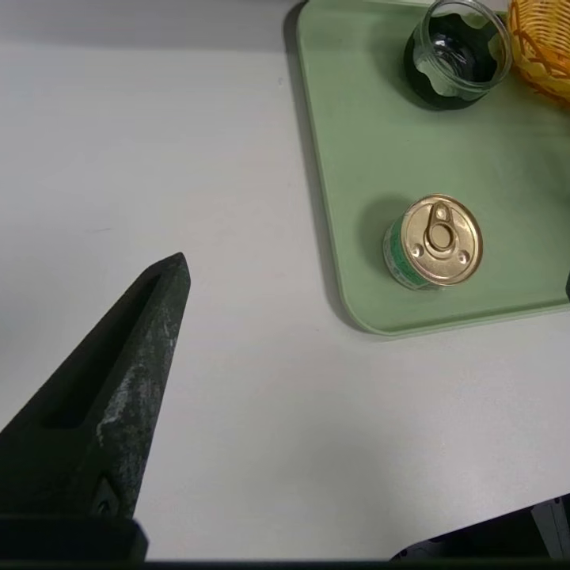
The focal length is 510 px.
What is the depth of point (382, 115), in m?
0.402
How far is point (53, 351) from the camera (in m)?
0.299
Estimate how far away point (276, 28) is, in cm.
38.8
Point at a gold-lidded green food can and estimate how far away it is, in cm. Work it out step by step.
Position in the image: (435, 236)
Edge pixels: (384, 254), (479, 230)
Apparent size = sqrt((479 - 384)^2 + (254 - 230)^2) = 98 px
Physical size: about 7.1 cm
Depth = focal length * physical size / apparent size = 510 * 7.1 / 98 = 36.9 cm
